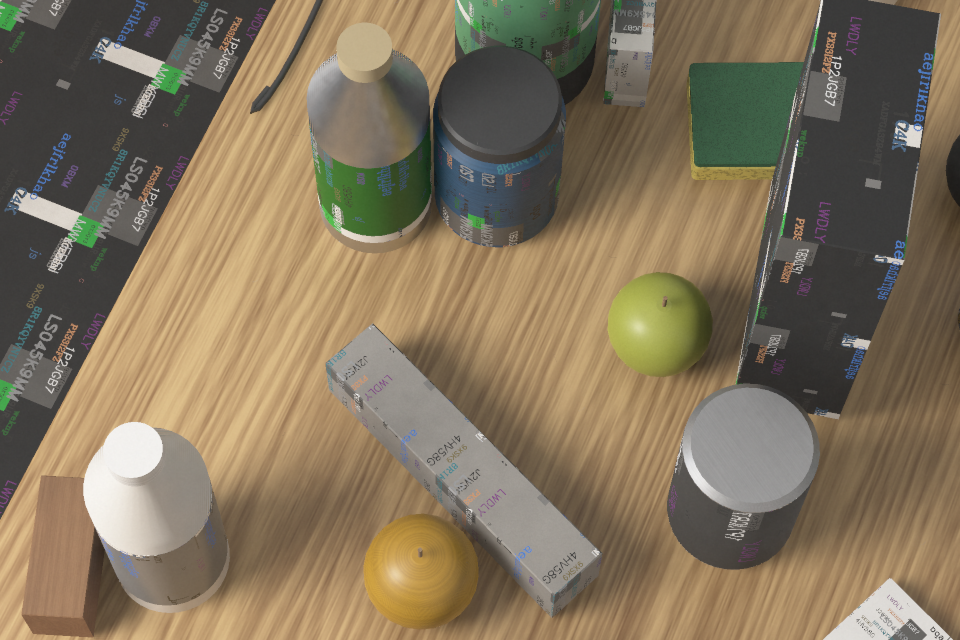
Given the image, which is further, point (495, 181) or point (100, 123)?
point (100, 123)

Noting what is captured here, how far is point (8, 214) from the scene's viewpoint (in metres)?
2.34

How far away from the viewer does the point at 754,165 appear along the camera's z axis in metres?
1.43

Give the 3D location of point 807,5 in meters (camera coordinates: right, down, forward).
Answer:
(0.209, -0.200, 1.495)

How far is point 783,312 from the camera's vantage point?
1.26 meters

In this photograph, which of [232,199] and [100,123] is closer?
[232,199]

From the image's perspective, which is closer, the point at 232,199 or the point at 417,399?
the point at 417,399

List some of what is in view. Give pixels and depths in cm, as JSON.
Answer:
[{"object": "bottle", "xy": [371, 142], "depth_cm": 129.9}, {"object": "block", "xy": [63, 562], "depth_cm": 130.3}]

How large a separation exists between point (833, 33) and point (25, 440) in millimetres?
1219

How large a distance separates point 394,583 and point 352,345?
0.15m

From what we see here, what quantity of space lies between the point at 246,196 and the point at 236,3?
103.7 centimetres

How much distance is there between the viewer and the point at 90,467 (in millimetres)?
1231

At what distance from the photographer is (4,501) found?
2219 mm

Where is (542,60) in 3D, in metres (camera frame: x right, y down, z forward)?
(0.037, -0.155, 1.399)

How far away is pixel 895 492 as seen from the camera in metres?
1.37

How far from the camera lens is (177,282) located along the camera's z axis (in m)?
1.42

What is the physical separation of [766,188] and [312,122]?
302 mm

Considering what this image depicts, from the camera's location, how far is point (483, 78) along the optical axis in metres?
1.33
